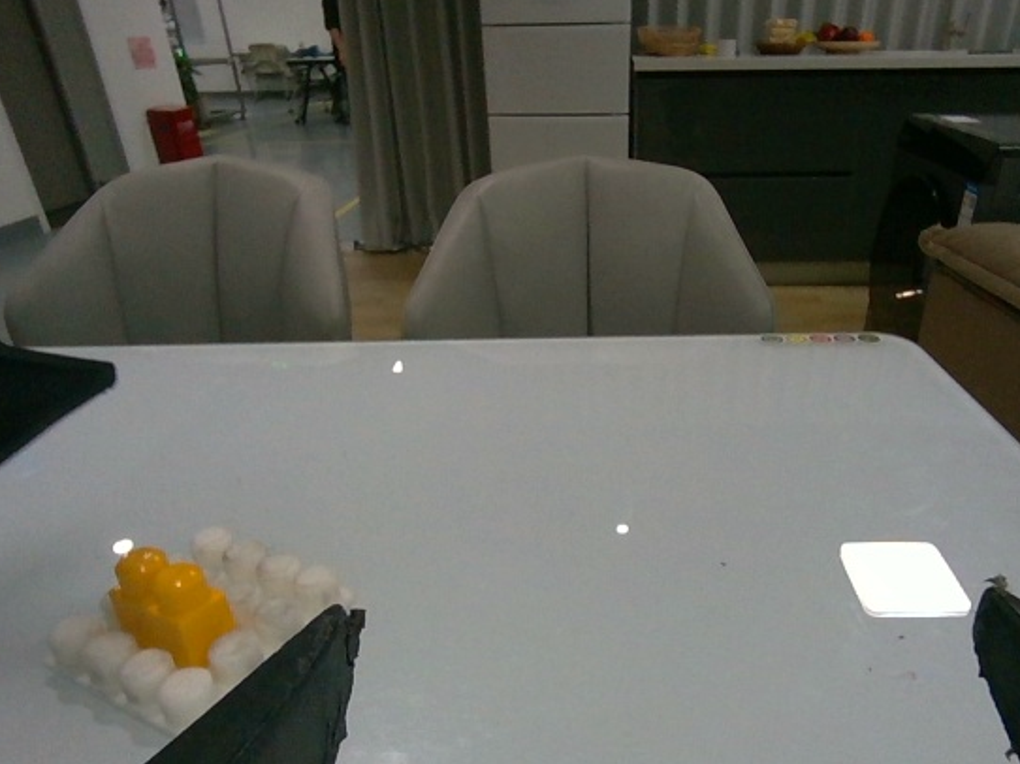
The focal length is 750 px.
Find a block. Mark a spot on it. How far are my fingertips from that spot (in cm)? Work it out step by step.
Where the fingertips would meet: at (631, 614), depth ≈ 10.0 cm
Block: at (168, 603), depth ≈ 41.0 cm
Ahead = object depth - fingertip depth = 41.0 - 10.0 = 31.0 cm
Right of the fingertips ≈ -23.1 cm
Down from the fingertips ≈ 6.4 cm
Distance = √(ahead² + right² + down²) = √(31.0² + (-23.1)² + 6.4²) = 39.2 cm
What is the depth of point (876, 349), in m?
0.841
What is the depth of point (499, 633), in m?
0.469
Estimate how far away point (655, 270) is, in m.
0.971
